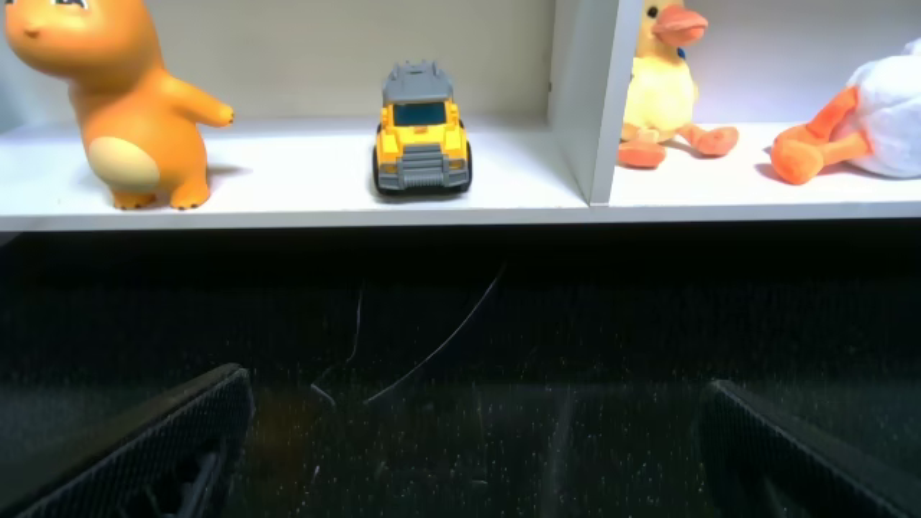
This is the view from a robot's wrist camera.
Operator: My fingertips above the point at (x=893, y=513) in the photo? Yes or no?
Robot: Yes
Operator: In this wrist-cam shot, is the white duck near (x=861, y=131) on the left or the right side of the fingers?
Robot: right
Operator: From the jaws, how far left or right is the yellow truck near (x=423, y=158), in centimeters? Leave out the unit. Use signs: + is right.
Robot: -3.0
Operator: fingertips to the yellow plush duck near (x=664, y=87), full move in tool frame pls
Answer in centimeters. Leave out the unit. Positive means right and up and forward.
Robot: (13.5, 3.7, 29.3)
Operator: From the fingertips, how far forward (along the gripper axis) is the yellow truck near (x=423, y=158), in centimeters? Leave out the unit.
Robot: 20.8
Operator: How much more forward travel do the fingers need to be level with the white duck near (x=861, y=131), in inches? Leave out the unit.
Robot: 9.9
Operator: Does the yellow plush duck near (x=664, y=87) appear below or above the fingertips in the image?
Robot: Above
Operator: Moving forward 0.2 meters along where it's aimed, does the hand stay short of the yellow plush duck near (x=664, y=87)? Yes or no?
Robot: Yes
